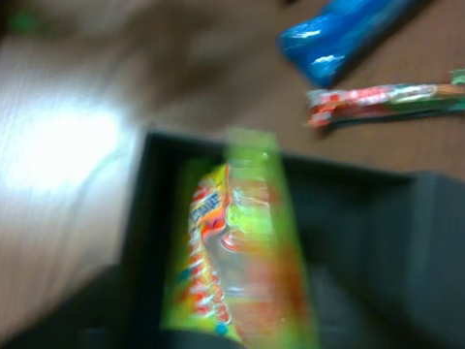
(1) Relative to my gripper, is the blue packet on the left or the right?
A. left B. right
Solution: B. right
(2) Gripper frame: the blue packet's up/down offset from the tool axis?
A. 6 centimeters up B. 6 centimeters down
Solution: A. 6 centimeters up
